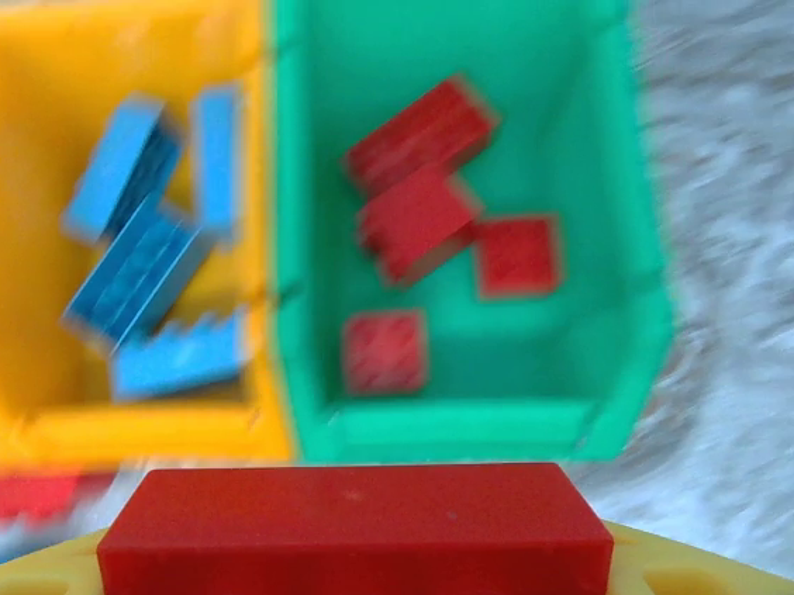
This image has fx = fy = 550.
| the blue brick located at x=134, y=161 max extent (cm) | 7.0 |
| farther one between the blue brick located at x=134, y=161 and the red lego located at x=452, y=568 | blue brick |
